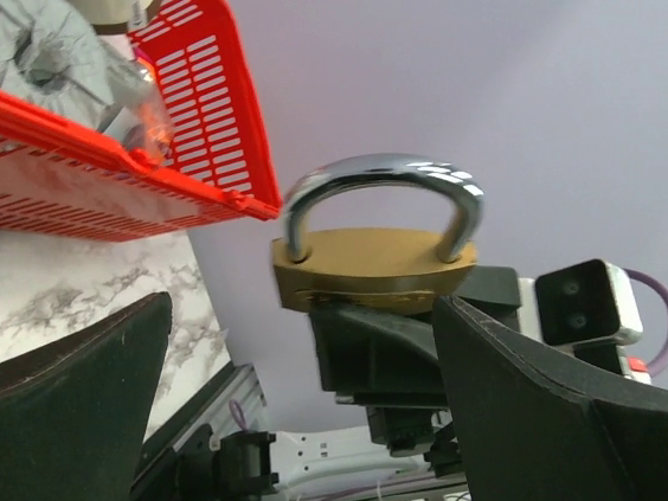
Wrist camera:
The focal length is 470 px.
left or right from the jaws to the red basket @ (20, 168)	left
the brass padlock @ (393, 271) left or right of hand	right
the red basket along-axis offset from the fingertips	17 cm
